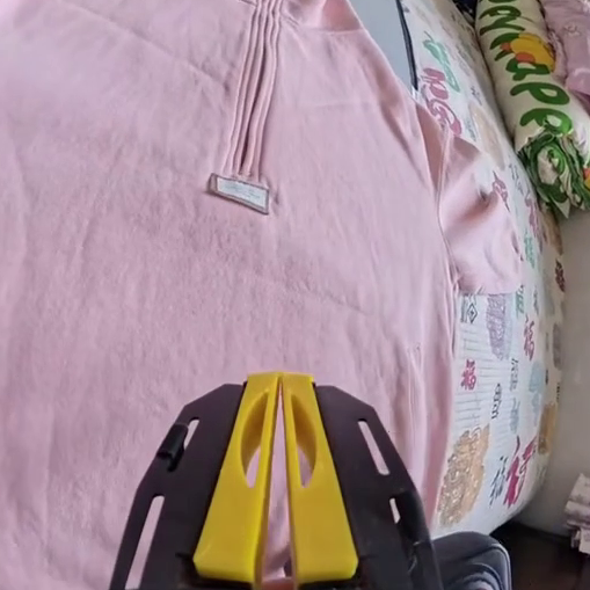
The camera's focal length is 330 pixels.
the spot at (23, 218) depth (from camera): 5.1 inches
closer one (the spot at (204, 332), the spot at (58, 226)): The spot at (58, 226)
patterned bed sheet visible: Yes
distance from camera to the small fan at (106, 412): Not in frame
